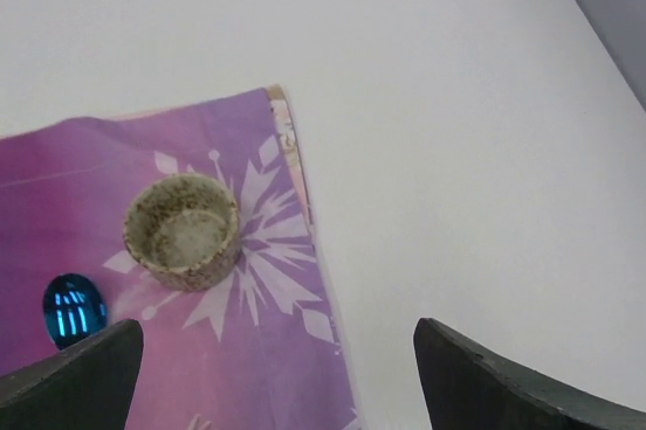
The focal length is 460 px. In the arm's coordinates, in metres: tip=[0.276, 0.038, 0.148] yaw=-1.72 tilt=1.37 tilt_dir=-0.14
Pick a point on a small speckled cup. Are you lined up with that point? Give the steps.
Small speckled cup: pixel (180, 229)
Going straight down, the gripper lands at: (297, 409)
Offset right in the picture ~ -0.078 m
Offset up in the picture ~ 0.119 m
Picture right, in the arm's axes = (cos(yaw), sin(yaw)) = (cos(-1.72), sin(-1.72)) = (-0.149, -0.989)
Picture up, in the arm's axes = (-sin(yaw), cos(yaw)) = (0.989, -0.149)
Move = offset right * picture right + offset up * picture up = -0.078 * (-0.149, -0.989) + 0.119 * (0.989, -0.149) = (0.129, 0.059) m
Target = tip + move = (0.276, 0.038) + (0.129, 0.059) = (0.405, 0.097) m
Distance to move = sqrt(0.129**2 + 0.059**2) = 0.142 m
Lined up (within 0.02 m)? 0.142 >= 0.02, so no
